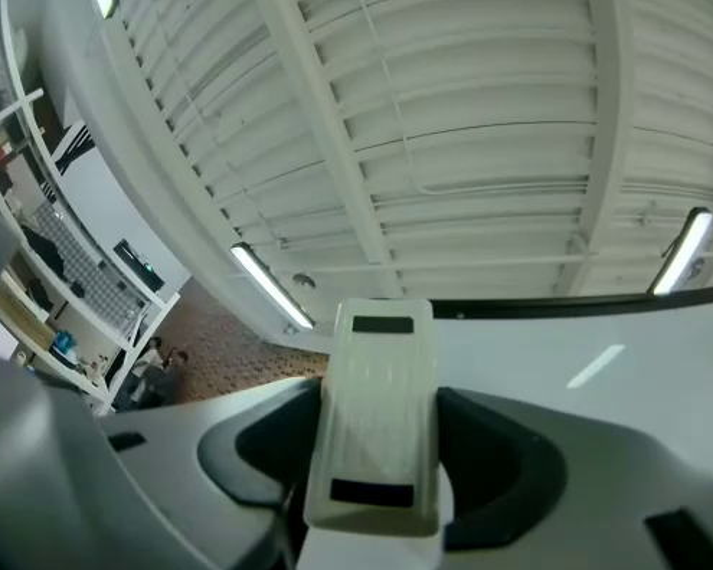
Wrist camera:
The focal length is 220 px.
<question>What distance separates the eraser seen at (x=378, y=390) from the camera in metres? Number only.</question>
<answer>0.09</answer>
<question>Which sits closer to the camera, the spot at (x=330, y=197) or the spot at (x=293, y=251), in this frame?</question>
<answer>spot at (x=330, y=197)</answer>
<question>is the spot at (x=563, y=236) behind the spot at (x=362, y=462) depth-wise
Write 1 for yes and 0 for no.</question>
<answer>1</answer>
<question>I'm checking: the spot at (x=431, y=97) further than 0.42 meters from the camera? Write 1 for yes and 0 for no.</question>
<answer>1</answer>
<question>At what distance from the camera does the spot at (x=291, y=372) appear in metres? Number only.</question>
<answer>2.84</answer>
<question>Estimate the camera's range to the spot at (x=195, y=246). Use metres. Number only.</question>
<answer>2.19</answer>
